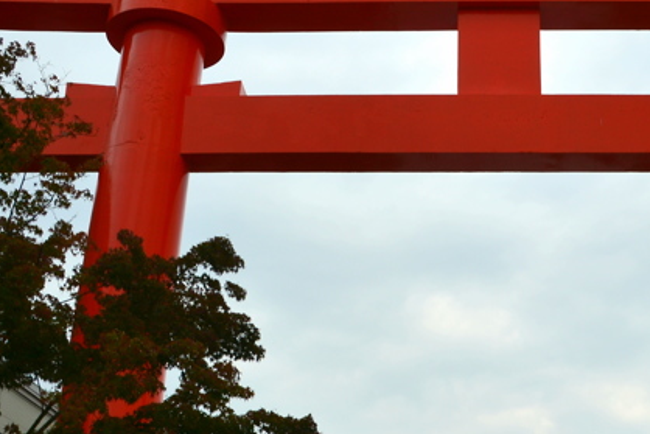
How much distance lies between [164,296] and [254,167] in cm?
387

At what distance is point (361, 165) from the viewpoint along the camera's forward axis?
12.7 meters

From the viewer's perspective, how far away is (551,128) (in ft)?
39.6

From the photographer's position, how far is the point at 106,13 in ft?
46.0

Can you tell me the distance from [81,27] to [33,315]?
623 cm

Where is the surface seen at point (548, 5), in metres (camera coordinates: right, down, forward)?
(2.61, -2.48, 13.18)

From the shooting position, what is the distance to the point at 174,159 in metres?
12.8

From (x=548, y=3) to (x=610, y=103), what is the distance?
5.42ft

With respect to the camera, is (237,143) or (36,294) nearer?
(36,294)

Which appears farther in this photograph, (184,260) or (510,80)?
(510,80)

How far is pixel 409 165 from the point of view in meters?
12.6

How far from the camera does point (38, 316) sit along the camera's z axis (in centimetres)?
893

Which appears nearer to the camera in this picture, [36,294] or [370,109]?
[36,294]

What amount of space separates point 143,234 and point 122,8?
2.95m

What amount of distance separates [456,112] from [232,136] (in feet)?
8.06

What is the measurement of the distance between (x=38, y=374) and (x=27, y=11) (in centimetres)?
645

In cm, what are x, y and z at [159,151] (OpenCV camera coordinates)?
(-173, -69, 1265)

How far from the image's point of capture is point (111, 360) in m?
8.38

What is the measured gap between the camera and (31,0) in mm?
13954

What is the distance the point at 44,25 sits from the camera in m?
14.4

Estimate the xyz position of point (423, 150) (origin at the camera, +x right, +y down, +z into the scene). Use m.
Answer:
(1.07, -0.72, 12.28)
